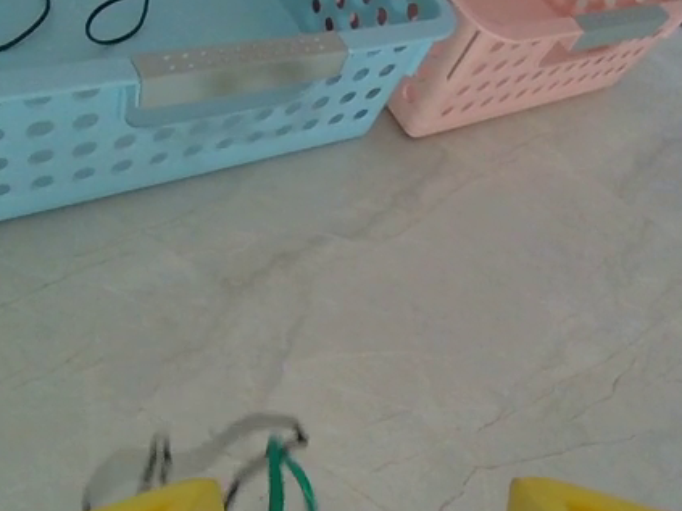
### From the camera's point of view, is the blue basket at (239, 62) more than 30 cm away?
no

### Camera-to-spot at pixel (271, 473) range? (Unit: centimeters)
23.1 cm

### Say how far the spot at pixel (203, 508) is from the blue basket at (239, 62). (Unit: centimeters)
16.4 cm

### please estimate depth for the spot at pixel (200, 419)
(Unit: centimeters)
23.3 cm

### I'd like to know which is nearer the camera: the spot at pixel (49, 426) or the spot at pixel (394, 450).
the spot at pixel (49, 426)

